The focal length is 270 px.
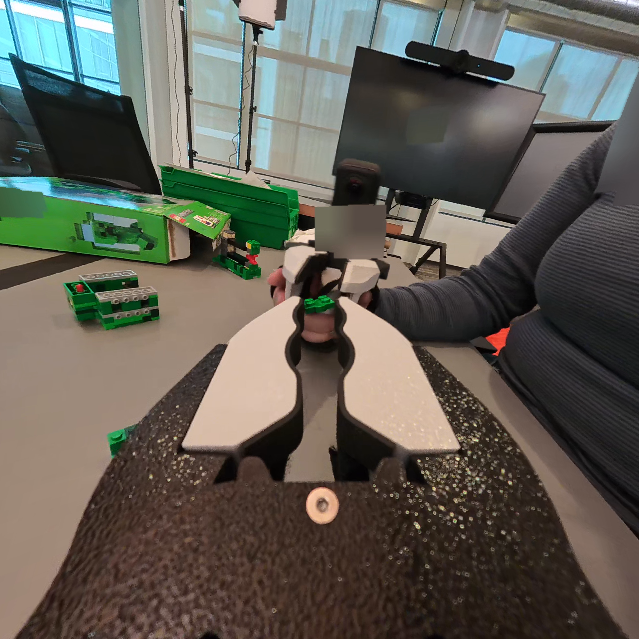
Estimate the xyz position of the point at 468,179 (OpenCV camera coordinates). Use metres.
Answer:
(1.462, -1.374, 2.631)

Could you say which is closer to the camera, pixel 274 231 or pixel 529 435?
pixel 529 435

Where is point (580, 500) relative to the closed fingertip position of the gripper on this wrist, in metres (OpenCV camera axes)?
(0.188, 0.140, 0.049)

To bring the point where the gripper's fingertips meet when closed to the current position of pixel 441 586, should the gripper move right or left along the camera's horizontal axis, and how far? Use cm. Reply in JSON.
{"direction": "right", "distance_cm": 1.8}

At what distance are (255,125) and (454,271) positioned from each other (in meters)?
3.535

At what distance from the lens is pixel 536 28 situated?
301.7 cm

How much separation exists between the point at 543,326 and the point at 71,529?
40.0 cm

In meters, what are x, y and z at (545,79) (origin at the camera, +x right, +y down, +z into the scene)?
(2.809, -2.982, 3.325)

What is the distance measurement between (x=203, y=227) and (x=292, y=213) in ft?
1.076

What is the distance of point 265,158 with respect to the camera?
3.891 meters

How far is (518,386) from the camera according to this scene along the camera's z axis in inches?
11.70

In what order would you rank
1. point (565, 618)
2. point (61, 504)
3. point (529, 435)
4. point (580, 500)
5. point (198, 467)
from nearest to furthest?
1. point (565, 618)
2. point (198, 467)
3. point (61, 504)
4. point (580, 500)
5. point (529, 435)

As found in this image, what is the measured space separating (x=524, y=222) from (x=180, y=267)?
0.496 m

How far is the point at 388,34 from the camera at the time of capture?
3.220 m

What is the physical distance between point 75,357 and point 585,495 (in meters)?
0.409

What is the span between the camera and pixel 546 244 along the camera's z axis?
0.322 meters

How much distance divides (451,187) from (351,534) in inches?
126.85

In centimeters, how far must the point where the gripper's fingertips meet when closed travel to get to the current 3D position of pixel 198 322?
20.9

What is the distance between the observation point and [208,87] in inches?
139.70

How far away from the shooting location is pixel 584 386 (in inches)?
9.00

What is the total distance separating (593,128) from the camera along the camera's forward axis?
77.9cm

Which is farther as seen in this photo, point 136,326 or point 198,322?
point 198,322

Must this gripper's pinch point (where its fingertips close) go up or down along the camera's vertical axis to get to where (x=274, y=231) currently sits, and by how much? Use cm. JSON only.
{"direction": "up", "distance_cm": 19.7}

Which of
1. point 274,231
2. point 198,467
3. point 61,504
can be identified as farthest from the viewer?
point 274,231

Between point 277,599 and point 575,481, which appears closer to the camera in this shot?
point 277,599

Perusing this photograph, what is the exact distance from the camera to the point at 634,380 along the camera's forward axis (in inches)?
7.98

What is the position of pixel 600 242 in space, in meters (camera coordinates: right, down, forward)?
(0.241, -0.066, 0.230)
